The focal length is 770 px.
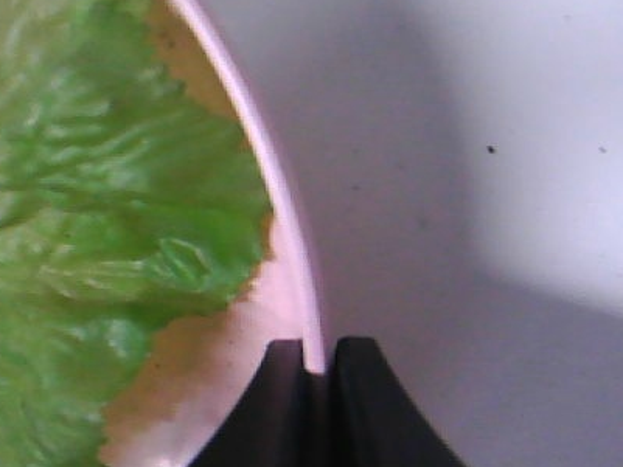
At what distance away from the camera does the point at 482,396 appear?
0.520ft

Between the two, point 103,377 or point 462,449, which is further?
point 462,449

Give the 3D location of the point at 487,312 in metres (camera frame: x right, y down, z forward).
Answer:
(0.036, 0.016, 0.160)

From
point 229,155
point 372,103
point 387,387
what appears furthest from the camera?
point 372,103

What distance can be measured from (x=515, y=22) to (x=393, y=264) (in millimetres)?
59

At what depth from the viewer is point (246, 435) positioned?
3.49 inches

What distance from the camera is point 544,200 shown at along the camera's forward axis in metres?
0.16

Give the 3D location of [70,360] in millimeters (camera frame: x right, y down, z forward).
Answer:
(-38, 20, 124)

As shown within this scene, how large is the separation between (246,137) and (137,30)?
0.02 metres

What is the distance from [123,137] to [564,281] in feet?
0.30

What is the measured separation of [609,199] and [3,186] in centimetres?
11.2

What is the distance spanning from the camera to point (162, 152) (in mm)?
119

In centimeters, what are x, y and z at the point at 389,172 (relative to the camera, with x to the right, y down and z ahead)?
(1.7, -1.4, 17.3)

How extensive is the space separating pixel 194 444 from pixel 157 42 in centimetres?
6.9

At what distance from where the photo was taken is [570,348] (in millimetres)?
152

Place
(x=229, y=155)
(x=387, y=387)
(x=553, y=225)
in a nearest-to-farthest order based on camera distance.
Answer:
(x=387, y=387) → (x=229, y=155) → (x=553, y=225)

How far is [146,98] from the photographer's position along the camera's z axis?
0.12 m

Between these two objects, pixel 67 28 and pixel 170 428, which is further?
pixel 170 428

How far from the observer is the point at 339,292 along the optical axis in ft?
0.58

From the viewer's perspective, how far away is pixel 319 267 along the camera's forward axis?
166 mm

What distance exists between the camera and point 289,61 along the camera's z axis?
0.19 metres

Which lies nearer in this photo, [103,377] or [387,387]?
[387,387]

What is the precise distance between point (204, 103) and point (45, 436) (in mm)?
59
